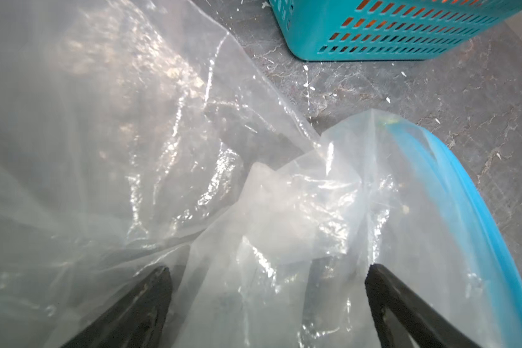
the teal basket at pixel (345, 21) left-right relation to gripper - Right
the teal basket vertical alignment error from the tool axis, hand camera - 10 cm up
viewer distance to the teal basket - 15 cm
